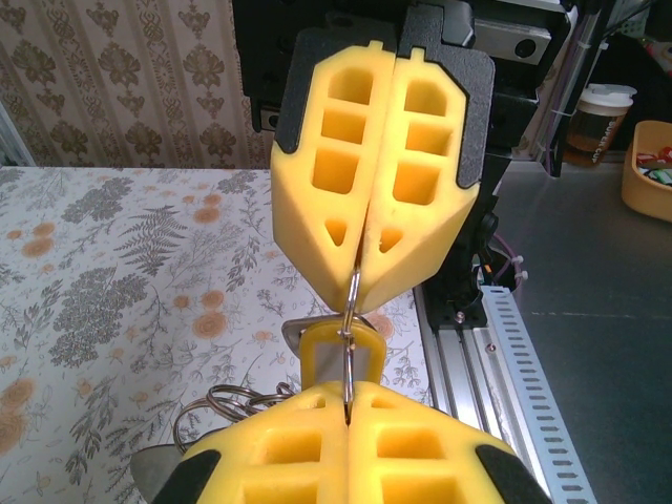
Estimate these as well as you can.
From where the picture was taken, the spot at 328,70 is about 103 millimeters away.
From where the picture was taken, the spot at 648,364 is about 470 millimeters away.
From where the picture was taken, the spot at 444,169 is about 96 millimeters away.
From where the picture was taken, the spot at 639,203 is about 658 millimeters away.
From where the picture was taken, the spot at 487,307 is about 526 millimeters away.
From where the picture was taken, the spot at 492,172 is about 154 millimeters away.
